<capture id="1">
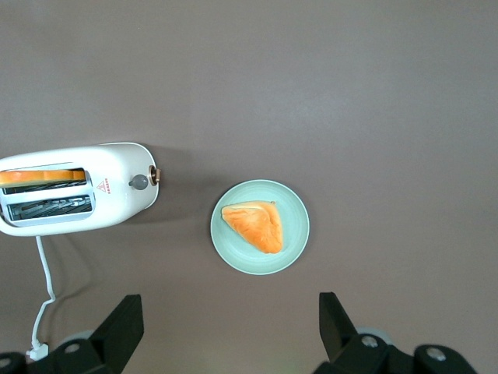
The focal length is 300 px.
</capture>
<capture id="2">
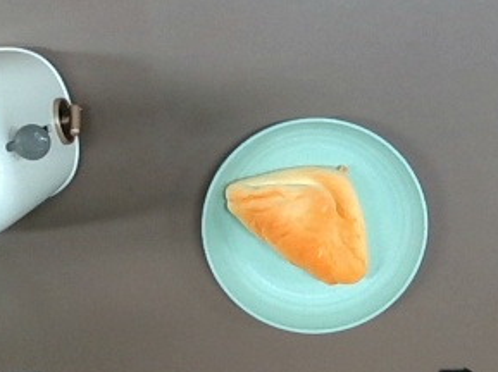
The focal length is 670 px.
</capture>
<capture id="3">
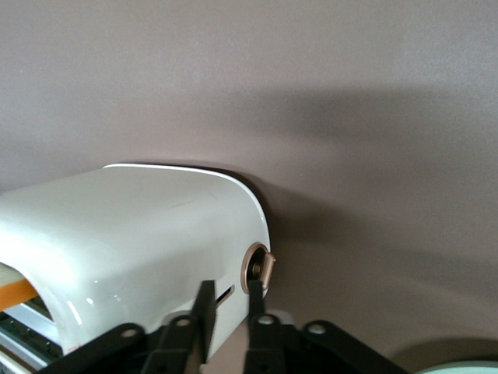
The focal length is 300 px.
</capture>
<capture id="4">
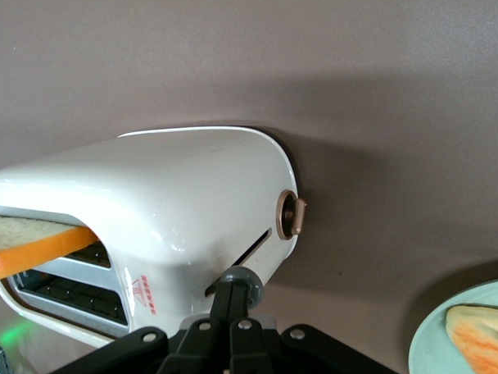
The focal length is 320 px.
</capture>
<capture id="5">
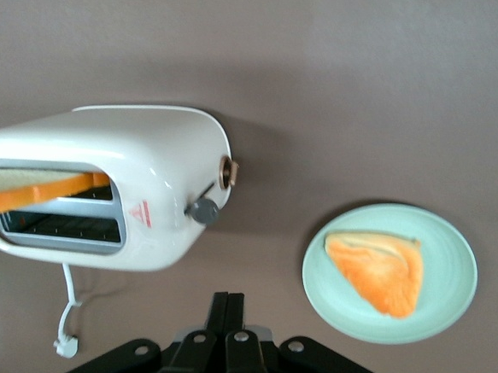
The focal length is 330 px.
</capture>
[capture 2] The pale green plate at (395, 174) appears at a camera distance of 58.4cm.
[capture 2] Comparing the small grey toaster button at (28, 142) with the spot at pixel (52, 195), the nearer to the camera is the small grey toaster button at (28, 142).
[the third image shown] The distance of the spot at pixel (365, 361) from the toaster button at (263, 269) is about 14.7cm.
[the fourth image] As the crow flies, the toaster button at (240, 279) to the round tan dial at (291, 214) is 10.1cm.
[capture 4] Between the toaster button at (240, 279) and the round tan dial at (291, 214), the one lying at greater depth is the round tan dial.
